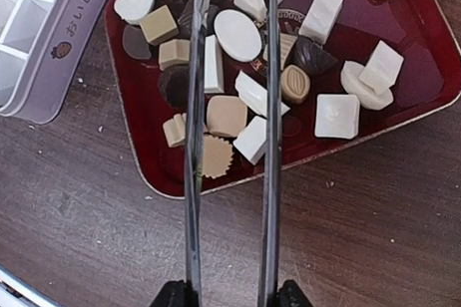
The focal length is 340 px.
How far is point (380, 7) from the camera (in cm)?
22.9
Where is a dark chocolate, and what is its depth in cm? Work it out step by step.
Pixel: (175, 79)
Opposite edges: (173, 66), (173, 108)
Apparent size = 108 − 66 = 42 px
Physical size ≈ 2.8 cm
Distance from the camera = focal length × physical size / apparent size = 340 × 2.8 / 42 = 22.7 cm
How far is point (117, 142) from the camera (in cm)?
24.3
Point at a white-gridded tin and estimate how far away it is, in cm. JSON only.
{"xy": [2, 67], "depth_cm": 22.1}
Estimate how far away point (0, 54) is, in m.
0.216
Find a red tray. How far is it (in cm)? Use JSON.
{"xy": [410, 22], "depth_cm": 22.4}
